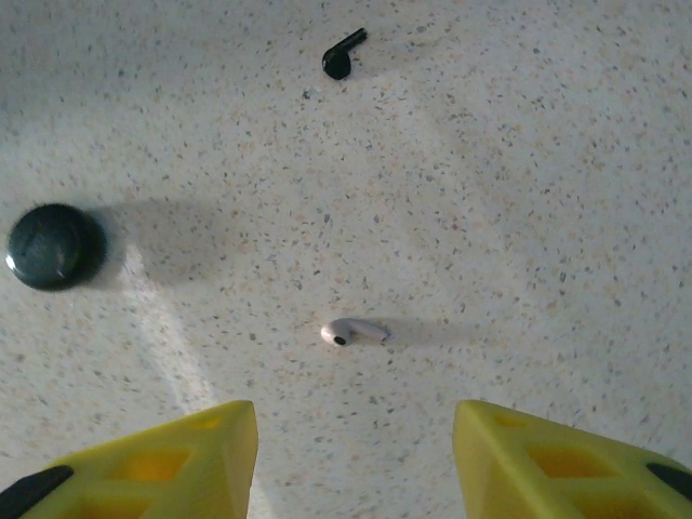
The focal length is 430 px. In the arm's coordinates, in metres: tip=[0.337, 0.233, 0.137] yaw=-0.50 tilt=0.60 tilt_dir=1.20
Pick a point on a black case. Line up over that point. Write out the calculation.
Black case: pixel (50, 247)
Spot straight below the gripper: (373, 363)
Offset right in the image ≈ -0.171 m
Offset up in the image ≈ 0.062 m
Image right, in the arm's axes = (cos(yaw), sin(yaw)) = (cos(-0.50), sin(-0.50)) = (0.878, -0.479)
Image up, in the arm's axes = (-sin(yaw), cos(yaw)) = (0.479, 0.878)
Move = offset right × image right + offset up × image up = -0.171 × (0.878, -0.479) + 0.062 × (0.479, 0.878) = (-0.120, 0.136) m
Goal = tip + move = (0.337, 0.233) + (-0.120, 0.136) = (0.217, 0.369) m
Length of the move = √((-0.120)² + 0.136²) = 0.181 m
Already lined up (within 0.02 m)? 0.181 ≥ 0.02, so no
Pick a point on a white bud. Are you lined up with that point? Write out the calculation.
White bud: pixel (356, 332)
Spot straight below the gripper: (373, 363)
Offset right in the image ≈ -0.009 m
Offset up in the image ≈ 0.016 m
Image right, in the arm's axes = (cos(yaw), sin(yaw)) = (cos(-0.50), sin(-0.50)) = (0.878, -0.479)
Image up, in the arm's axes = (-sin(yaw), cos(yaw)) = (0.479, 0.878)
Move = offset right × image right + offset up × image up = -0.009 × (0.878, -0.479) + 0.016 × (0.479, 0.878) = (0.000, 0.018) m
Goal = tip + move = (0.337, 0.233) + (0.000, 0.018) = (0.337, 0.251) m
Length of the move = √(0.000² + 0.018²) = 0.018 m
Lined up (within 0.02 m)? 0.018 < 0.02, so yes
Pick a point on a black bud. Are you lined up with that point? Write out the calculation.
Black bud: pixel (343, 55)
Spot straight below the gripper: (373, 363)
Offset right in the image ≈ -0.013 m
Offset up in the image ≈ 0.164 m
Image right, in the arm's axes = (cos(yaw), sin(yaw)) = (cos(-0.50), sin(-0.50)) = (0.878, -0.479)
Image up, in the arm's axes = (-sin(yaw), cos(yaw)) = (0.479, 0.878)
Move = offset right × image right + offset up × image up = -0.013 × (0.878, -0.479) + 0.164 × (0.479, 0.878) = (0.067, 0.150) m
Goal = tip + move = (0.337, 0.233) + (0.067, 0.150) = (0.404, 0.383) m
Length of the move = √(0.067² + 0.150²) = 0.164 m
Lined up (within 0.02 m)? 0.164 ≥ 0.02, so no
